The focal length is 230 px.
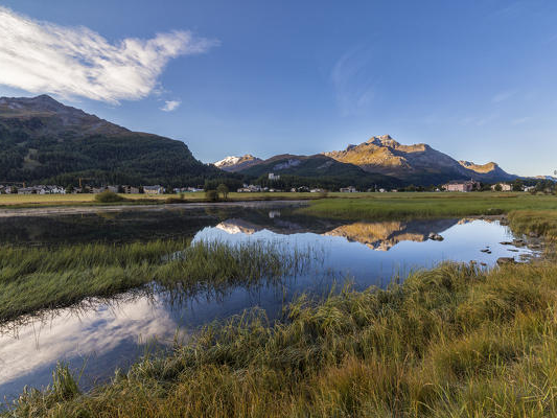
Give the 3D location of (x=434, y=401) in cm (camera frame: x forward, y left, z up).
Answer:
(332, -227, -282)

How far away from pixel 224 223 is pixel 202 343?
36.0m

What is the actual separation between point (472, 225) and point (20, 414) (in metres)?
42.9

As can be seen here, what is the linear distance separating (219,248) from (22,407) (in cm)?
1180

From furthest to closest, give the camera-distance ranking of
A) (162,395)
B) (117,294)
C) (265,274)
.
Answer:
(265,274)
(117,294)
(162,395)

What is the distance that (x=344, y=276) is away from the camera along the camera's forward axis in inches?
523

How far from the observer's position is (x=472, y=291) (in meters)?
7.76

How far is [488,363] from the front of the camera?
4191 millimetres

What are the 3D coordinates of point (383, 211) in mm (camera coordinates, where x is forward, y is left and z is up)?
(47518, -21579, -707)

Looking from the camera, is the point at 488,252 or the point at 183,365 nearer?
the point at 183,365

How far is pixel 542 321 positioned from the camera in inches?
201

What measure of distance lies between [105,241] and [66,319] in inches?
648

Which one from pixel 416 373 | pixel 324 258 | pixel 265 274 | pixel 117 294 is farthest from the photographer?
pixel 324 258

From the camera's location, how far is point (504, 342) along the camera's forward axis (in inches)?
181

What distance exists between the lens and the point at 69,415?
167 inches

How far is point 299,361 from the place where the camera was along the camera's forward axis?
19.3 feet

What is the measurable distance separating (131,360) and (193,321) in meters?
2.32

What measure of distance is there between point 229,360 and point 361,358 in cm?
334

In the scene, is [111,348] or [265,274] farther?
[265,274]

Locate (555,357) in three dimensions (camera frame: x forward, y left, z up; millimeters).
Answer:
(3481, -4301, -2324)

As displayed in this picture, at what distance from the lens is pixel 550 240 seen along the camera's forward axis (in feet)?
63.5

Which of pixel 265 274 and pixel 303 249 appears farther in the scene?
pixel 303 249

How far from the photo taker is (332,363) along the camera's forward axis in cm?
563
